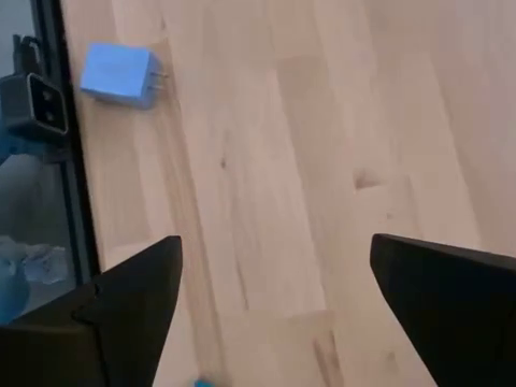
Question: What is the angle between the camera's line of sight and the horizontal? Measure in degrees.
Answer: 85°.

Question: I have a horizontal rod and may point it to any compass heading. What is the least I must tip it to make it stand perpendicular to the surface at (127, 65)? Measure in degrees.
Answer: 90°.

